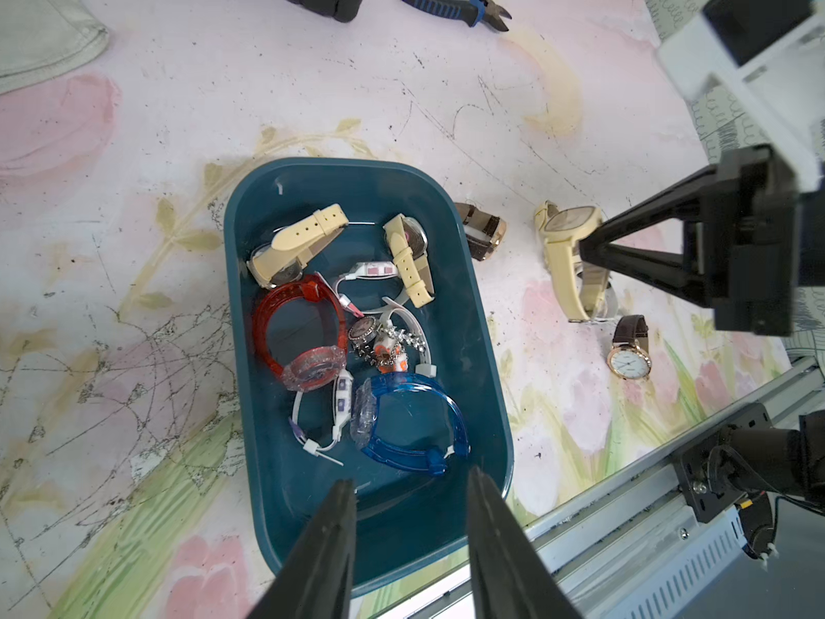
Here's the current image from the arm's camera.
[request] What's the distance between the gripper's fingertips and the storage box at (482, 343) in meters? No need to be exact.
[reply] 0.17
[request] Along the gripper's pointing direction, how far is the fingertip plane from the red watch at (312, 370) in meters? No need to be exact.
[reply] 0.11
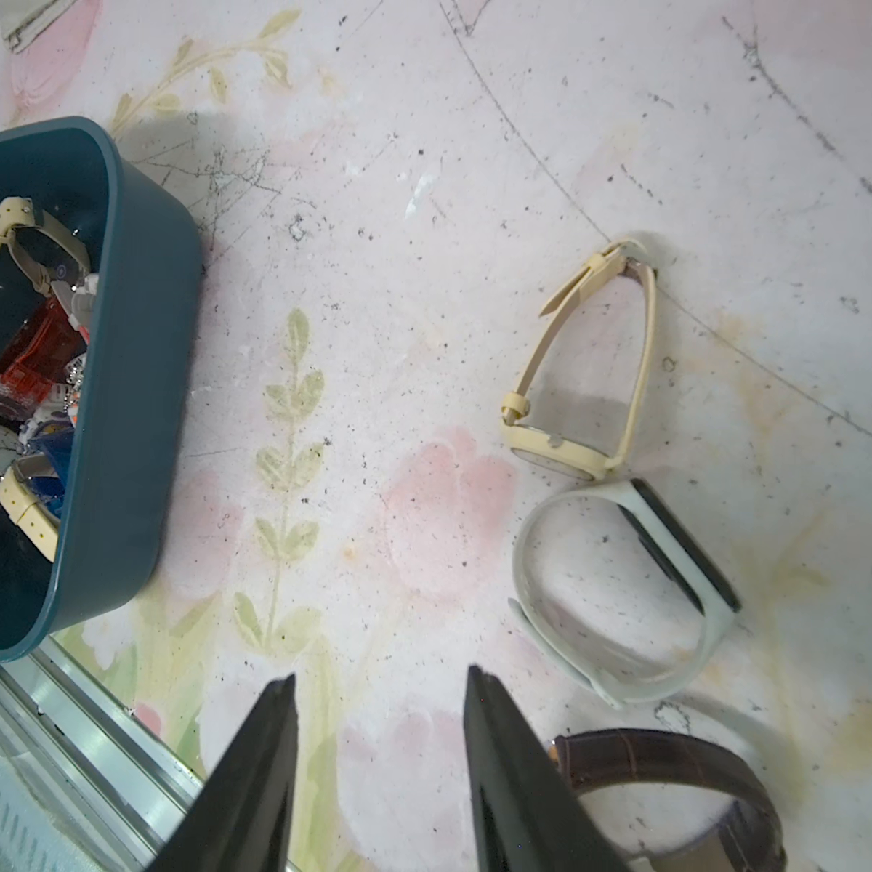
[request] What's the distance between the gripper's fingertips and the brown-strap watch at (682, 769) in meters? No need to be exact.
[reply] 0.11
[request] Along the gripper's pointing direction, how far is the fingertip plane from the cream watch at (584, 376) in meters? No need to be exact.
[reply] 0.11
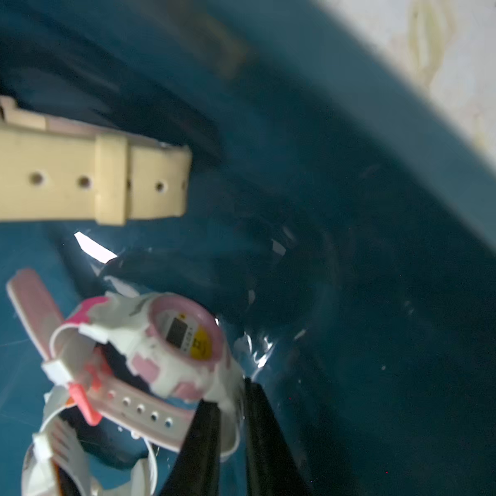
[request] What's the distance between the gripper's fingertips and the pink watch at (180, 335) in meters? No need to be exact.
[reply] 0.03
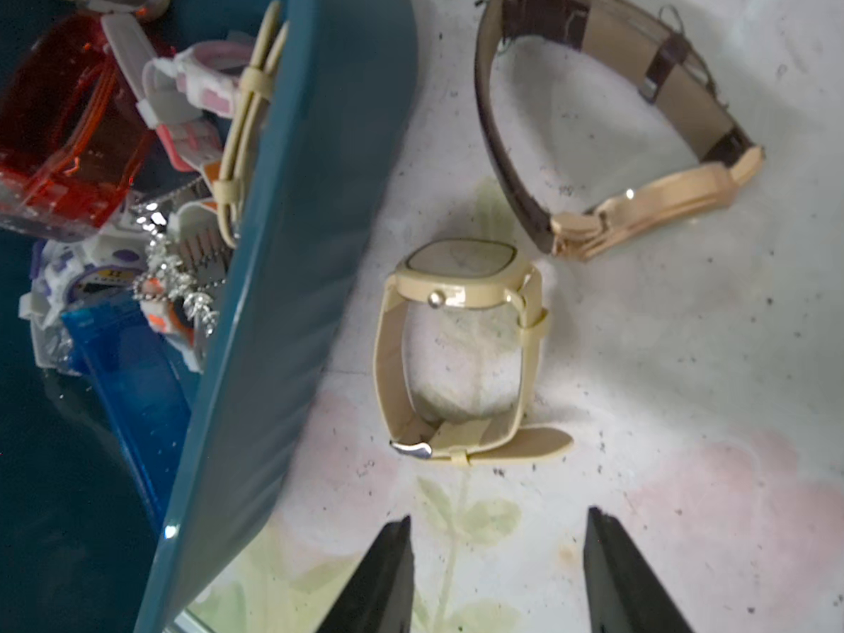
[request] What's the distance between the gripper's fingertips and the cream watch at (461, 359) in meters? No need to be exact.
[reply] 0.07
